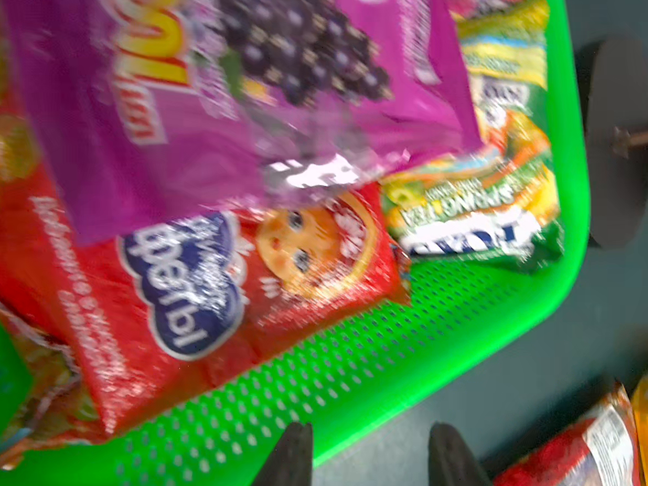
1. Report the depth value at the surface at (x=354, y=247).
21.4 cm, roughly.
2. Estimate the camera's range to the surface at (x=247, y=230).
It's 20.2 cm away.
3. I'd like the distance from the camera to the surface at (x=493, y=393).
Looks like 33.8 cm.
4. Kindly provide the distance between the surface at (x=128, y=343) and the surface at (x=495, y=367).
The distance is about 30.3 cm.
5. Estimate depth: the surface at (x=333, y=474).
Maybe 28.9 cm.
